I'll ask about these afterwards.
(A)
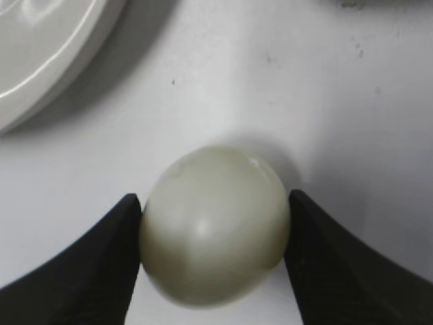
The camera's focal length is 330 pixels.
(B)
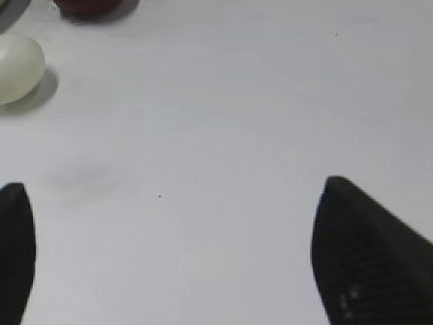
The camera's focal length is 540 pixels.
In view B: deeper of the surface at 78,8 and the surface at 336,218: The surface at 78,8.
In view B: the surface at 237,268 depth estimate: 32.8cm.
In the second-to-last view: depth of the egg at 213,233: 9.2cm.
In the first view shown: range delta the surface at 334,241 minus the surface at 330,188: -4.7cm.
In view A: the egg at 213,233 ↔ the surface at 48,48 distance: 10.2cm.
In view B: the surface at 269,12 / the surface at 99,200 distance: 20.1cm.
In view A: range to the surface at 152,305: 16.3cm.
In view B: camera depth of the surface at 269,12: 42.7cm.
